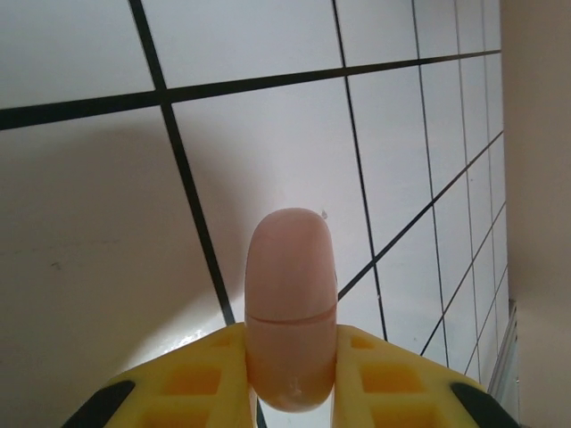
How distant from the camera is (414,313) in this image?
0.244 m

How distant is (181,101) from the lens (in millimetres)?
101

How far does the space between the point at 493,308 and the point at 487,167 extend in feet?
0.621

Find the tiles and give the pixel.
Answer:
(268, 134)

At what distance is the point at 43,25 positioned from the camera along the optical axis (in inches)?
2.97

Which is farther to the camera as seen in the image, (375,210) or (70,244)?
(375,210)

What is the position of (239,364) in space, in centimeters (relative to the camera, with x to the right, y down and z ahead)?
(-0.9, 3.1, 7.3)

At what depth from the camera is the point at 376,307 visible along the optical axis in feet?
0.659

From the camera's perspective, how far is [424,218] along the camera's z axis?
25.4 cm

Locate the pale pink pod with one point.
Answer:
[289,294]

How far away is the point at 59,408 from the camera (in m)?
0.080

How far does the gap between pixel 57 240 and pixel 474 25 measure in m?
0.401

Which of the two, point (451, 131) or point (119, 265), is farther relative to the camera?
point (451, 131)

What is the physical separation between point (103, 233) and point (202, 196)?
3.1cm

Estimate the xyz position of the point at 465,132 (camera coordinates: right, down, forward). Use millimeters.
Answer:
(170, -78, 328)

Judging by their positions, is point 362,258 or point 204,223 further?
point 362,258

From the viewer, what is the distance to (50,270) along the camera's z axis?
7.8 cm

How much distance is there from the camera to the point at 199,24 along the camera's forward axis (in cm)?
10.5

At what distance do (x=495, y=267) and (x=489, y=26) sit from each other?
29.2 cm
